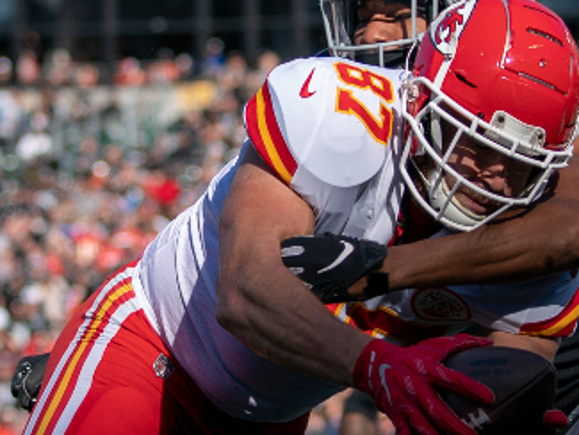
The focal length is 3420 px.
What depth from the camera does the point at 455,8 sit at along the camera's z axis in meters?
7.27

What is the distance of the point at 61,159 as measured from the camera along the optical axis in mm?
38013

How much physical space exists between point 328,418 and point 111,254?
7.80m

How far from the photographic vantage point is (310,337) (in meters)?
6.02

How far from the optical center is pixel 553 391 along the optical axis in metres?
6.04

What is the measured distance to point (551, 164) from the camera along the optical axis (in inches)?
269

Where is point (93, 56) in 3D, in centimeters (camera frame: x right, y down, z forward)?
(-286, -235, 5005)

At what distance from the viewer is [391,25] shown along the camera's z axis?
8915 mm

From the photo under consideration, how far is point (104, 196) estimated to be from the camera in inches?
1315

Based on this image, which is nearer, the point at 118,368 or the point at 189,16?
the point at 118,368

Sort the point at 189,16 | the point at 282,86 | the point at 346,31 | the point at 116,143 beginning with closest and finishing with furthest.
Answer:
the point at 282,86, the point at 346,31, the point at 116,143, the point at 189,16

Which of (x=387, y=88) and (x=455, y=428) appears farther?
(x=387, y=88)

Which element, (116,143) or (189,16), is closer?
(116,143)

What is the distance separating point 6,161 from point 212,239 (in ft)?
102

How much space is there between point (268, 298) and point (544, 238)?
961 mm

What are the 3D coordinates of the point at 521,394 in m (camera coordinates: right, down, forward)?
(0.40, 0.30, 5.86)

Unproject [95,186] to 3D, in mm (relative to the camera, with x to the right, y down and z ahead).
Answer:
(-1959, -315, 34618)

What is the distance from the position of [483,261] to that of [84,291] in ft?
71.5

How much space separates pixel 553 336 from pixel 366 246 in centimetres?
141

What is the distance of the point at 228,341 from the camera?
752 centimetres

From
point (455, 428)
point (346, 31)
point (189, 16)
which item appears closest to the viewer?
point (455, 428)

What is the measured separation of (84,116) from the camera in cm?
3972

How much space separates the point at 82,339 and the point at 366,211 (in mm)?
1397
